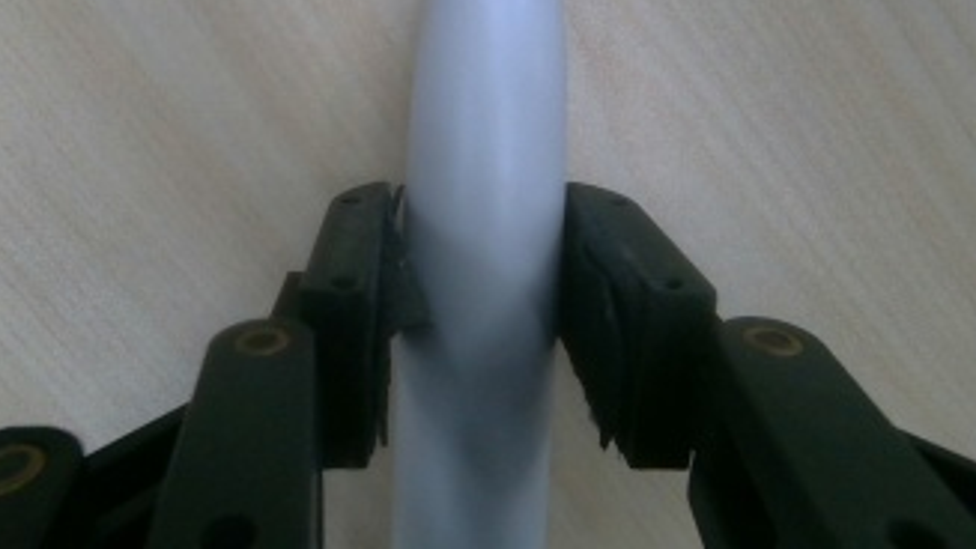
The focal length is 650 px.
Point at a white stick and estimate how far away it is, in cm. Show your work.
Pixel: (490, 105)
Edge pixels: (406, 187), (561, 195)
Size in the image = √((561 - 406)² + (195 - 187)²) = 155 px
Actual size ≈ 2.1 cm
Depth = focal length × actual size / size in the image = 650 × 2.1 / 155 = 8.8 cm
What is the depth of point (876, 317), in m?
0.12
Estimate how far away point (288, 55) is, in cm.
11.5
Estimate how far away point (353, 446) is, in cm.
7.3
